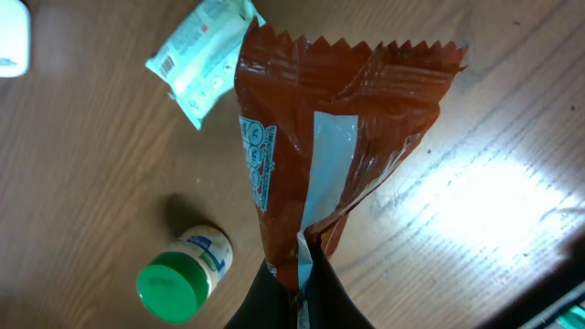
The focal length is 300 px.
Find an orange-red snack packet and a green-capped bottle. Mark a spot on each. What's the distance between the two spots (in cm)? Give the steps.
Orange-red snack packet: pixel (338, 137), depth ≈ 7.1 cm
Green-capped bottle: pixel (184, 275), depth ≈ 27.3 cm
Gap in the image plane ≈ 15.5 cm
Depth gap = 27.3 − 7.1 = 20.2 cm
Straight-line distance = √(gap in the image plane² + depth gap²) = √(15.5² + 20.2²) = 25.5 cm
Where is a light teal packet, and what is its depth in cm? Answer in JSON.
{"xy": [203, 55], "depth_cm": 27.0}
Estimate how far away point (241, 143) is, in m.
0.311
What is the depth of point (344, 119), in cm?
7.1
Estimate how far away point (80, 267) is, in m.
0.433
